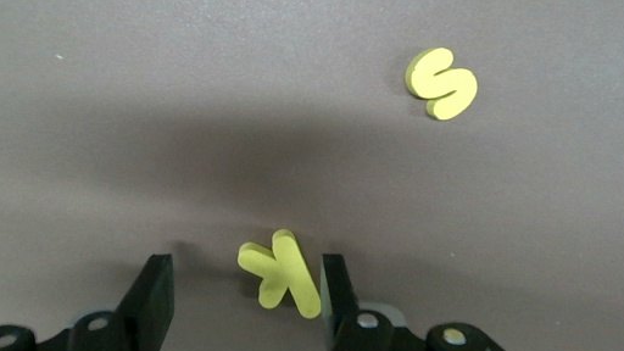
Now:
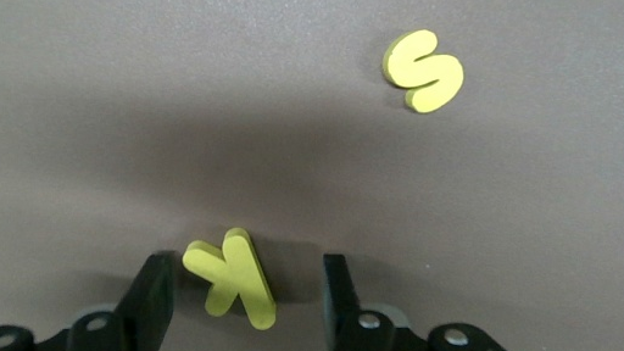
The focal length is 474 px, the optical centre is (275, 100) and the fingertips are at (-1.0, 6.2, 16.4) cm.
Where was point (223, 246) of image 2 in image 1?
[273, 246]
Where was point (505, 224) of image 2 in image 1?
[518, 215]
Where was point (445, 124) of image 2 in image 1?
[462, 129]
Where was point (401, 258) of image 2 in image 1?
[428, 249]
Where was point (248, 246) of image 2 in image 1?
[295, 245]
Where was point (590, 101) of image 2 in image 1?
[588, 102]
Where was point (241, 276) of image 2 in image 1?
[290, 272]
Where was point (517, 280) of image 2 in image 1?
[531, 264]
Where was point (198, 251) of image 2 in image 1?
[250, 251]
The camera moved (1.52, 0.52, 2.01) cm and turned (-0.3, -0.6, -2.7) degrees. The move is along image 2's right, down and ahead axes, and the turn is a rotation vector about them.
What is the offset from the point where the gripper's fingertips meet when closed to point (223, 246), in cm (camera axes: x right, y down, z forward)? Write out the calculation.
Same point in image 1: (273, 246)
Lens distortion: small
Without the rotation = (273, 246) rotated by (0.3, 0.6, 2.7) degrees = (271, 243)
Parallax in x = 271 - 223 = 48 px
Pixels from centre = 271 - 275 = -4 px
Depth = (focal length × move right - pixels from centre × move ahead) / parallax = (474 × 1.52 - (-4) × 2.01) / 48 = (720.48 - (-8.04)) / 48 = 728.52 / 48 = 15.2 cm
Right of the camera = (x - centre x) × depth / focal length = (223 - 275) × 15.2 / 474 = -1.7 cm
Down from the camera = (y - centre y) × depth / focal length = (246 - 100) × 15.2 / 474 = 4.7 cm
From the fingertips = (right, down, depth) - fingertips = (-1.7, 4.7, 15.2) - (-1.0, 6.2, 16.4) = (-0.7, -1.5, -1.2) cm
If I closed now, would that point be between the fingertips? maybe
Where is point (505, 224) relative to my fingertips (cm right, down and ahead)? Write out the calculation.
Same point in image 1: (518, 215)
Lens distortion: small, but the point shifts too little to triangulate reliably
Estimated depth ≈ 16.0 cm
Right of the camera = (x - centre x) × depth / focal length = (505 - 275) × 16.0 / 474 = 7.8 cm
Down from the camera = (y - centre y) × depth / focal length = (224 - 100) × 16.0 / 474 = 4.2 cm
From the fingertips = (right, down, depth) - fingertips = (7.8, 4.2, 16.0) - (-1.0, 6.2, 16.4) = (8.8, -2.0, -0.4) cm
If I closed now, would that point be between the fingertips? no
